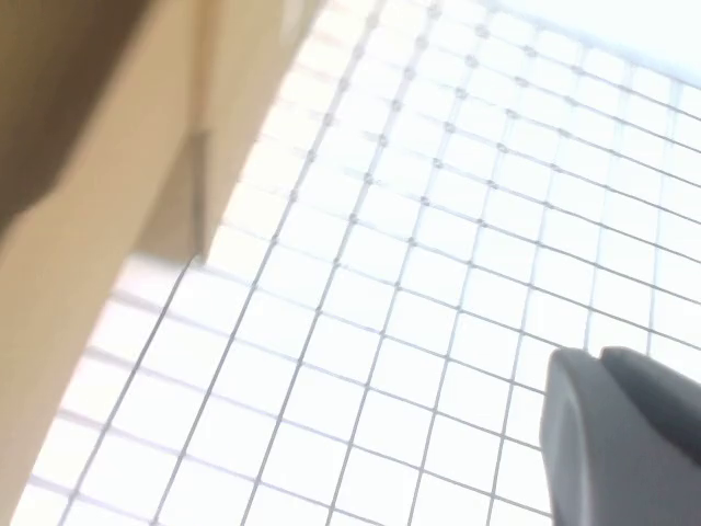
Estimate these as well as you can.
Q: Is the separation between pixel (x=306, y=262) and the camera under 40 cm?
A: Nope.
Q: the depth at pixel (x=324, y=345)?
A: 45.5 cm.
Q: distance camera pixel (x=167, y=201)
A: 38.9 cm.
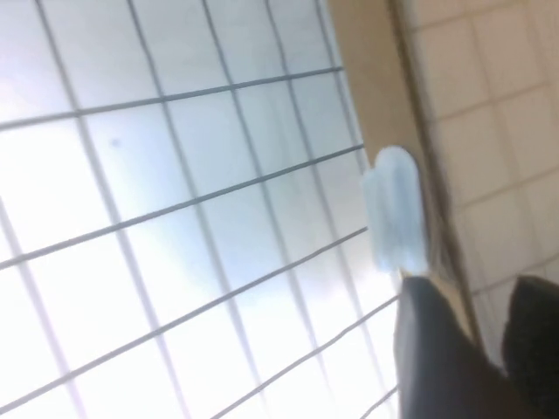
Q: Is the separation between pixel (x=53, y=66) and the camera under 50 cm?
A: Yep.
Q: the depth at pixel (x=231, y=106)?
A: 27.2 cm.
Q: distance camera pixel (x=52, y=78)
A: 21.9 cm.
